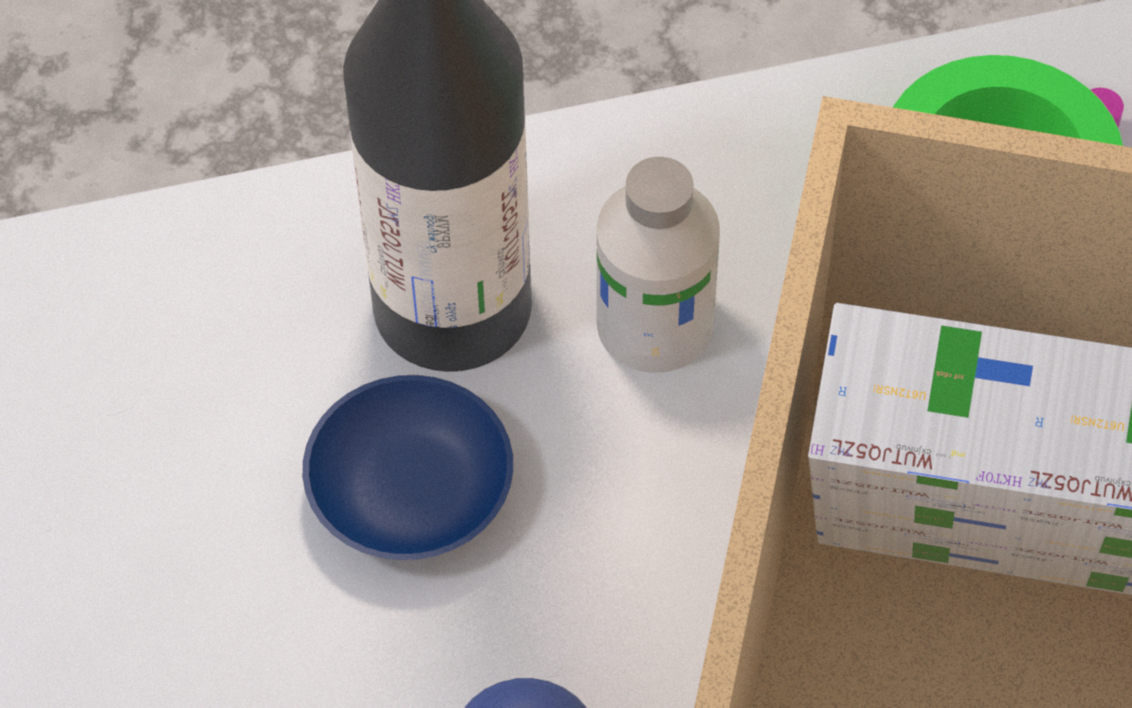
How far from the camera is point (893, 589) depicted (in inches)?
50.36

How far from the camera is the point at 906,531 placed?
3.861ft

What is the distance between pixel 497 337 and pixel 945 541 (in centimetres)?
25.6

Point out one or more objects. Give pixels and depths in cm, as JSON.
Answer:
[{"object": "bottle", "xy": [656, 268], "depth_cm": 127.1}]

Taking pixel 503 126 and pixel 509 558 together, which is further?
pixel 509 558

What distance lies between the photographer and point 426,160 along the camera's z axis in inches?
47.09

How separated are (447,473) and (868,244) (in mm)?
230

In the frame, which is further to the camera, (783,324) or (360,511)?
(360,511)

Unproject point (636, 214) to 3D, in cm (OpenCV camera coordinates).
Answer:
(3.1, -6.1, 125.9)

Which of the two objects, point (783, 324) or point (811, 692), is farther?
point (811, 692)

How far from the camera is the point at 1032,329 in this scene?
4.075ft

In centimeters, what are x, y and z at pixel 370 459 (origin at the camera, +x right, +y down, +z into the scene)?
(-9.0, 4.9, 131.5)

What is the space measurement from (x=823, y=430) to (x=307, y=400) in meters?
0.337

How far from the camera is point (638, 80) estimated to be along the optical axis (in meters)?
2.538

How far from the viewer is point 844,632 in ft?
4.162

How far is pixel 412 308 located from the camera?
1301 millimetres

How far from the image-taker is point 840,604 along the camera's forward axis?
4.184 ft

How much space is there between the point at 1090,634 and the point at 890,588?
0.297 ft
